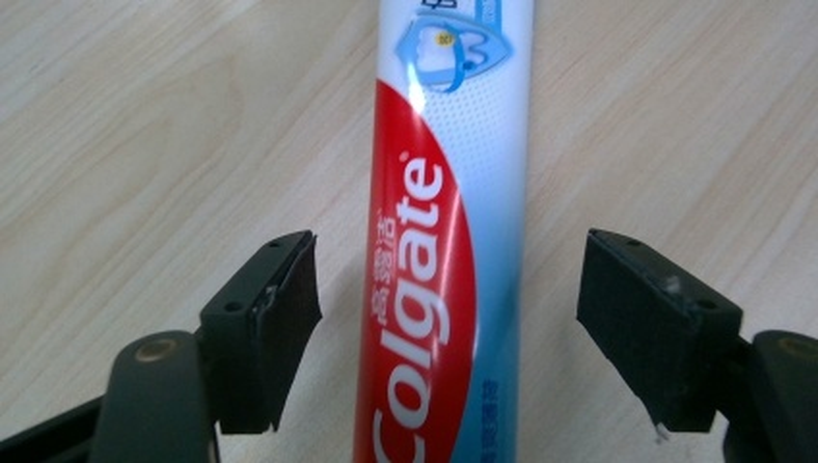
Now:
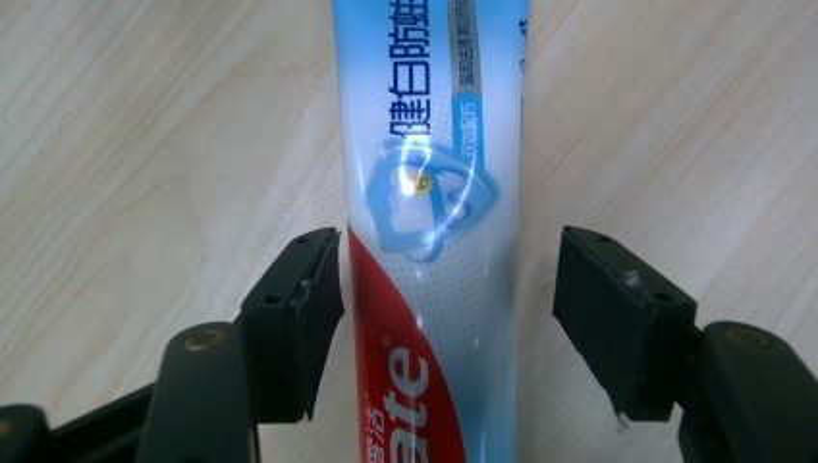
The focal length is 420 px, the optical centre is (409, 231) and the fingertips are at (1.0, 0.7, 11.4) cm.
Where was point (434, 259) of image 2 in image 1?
[453, 90]
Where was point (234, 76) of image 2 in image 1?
out of view
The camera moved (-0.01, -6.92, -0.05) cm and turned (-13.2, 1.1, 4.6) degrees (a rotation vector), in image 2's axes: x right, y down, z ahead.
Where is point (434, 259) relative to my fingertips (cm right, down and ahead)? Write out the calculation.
Same point in image 1: (453, 90)
Lens distortion: small
With the camera's turn undone = (453, 90) rotated by (13.2, -1.1, -4.6) degrees = (433, -32)
Parallax in y = -32 − 259 = -291 px
Pixels from centre = -32 − 231 = -263 px
Depth = (focal length × move down − pixels from centre × move ahead) ÷ parallax = (420 × (-6.92) − (-263) × (-0.05)) ÷ (-291) = (-2906.4 − 13.15) ÷ (-291) = -2919.55 ÷ (-291) = 10.0 cm
Right of the camera = (x − centre x) × depth ÷ focal length = (434 − 409) × 10.0 ÷ 420 = 0.6 cm
Down from the camera = (y − centre y) × depth ÷ focal length = (259 − 231) × 10.0 ÷ 420 = 0.7 cm
Offset = (right, down, depth) − fingertips = (0.6, 0.7, 10.0) − (1.0, 0.7, 11.4) = (-0.4, 0.0, -1.4) cm
Between the fingers? yes
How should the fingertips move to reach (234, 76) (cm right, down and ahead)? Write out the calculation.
Same point in image 1: out of view, so can't triangulate
Depth by eye ≈ 12.7 cm
Right of the camera = (x − centre x) × depth ÷ focal length = (234 − 409) × 12.7 ÷ 420 = -5.3 cm
Down from the camera = (y − centre y) × depth ÷ focal length = (76 − 231) × 12.7 ÷ 420 = -4.7 cm
Offset = (right, down, depth) − fingertips = (-5.3, -4.7, 12.7) − (1.0, 0.7, 11.4) = (-6.3, -5.4, 1.3) cm
Between the fingers? no
